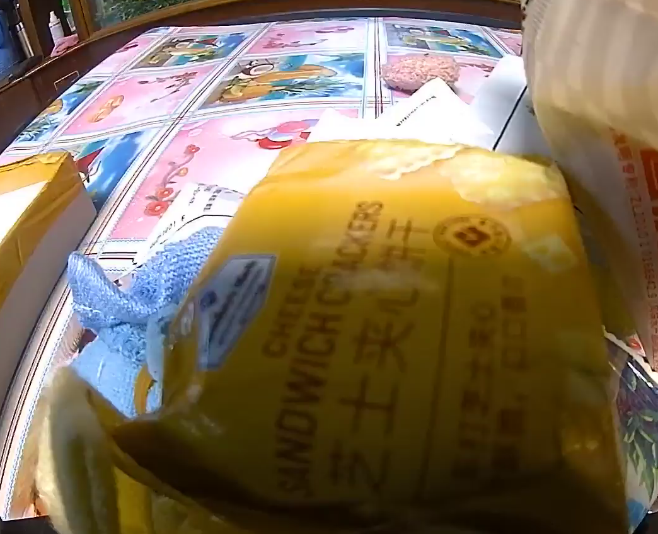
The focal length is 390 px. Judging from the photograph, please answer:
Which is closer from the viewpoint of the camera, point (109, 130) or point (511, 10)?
point (109, 130)

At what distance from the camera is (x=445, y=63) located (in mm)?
238

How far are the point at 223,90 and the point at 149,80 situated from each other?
0.424 ft

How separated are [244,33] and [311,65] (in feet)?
0.676

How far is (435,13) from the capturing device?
0.457 m

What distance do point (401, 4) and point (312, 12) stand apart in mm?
671

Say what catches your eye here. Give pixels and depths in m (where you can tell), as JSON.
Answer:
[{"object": "yellow cracker packet", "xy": [399, 347]}, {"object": "worktop", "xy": [229, 83], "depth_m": 0.303}, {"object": "blue knitted cloth", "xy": [128, 297]}]

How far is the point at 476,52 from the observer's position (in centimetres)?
34.6

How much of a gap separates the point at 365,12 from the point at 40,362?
553mm

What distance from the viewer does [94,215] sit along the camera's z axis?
190 mm

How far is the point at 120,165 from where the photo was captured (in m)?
0.228

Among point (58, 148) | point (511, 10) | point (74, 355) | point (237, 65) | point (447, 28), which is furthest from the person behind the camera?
point (511, 10)

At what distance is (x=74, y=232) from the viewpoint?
17.3 centimetres

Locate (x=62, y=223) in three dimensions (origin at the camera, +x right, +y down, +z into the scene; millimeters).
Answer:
(-135, -26, 162)

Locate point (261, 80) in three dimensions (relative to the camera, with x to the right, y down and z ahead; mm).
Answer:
(-59, -160, 302)

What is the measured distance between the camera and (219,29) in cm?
46.8

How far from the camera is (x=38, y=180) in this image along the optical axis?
0.173 meters

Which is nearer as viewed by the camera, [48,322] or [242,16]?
[48,322]
